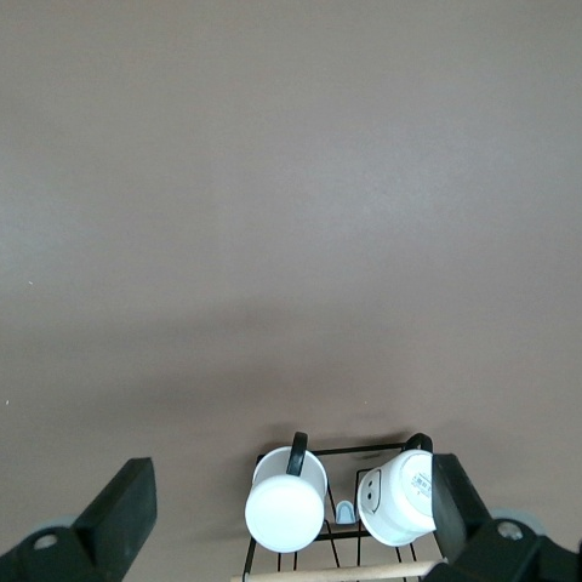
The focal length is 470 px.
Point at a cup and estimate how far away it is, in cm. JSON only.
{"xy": [286, 502], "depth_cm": 50.7}
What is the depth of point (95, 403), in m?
0.644
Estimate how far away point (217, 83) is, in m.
0.595
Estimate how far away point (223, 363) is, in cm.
64.0
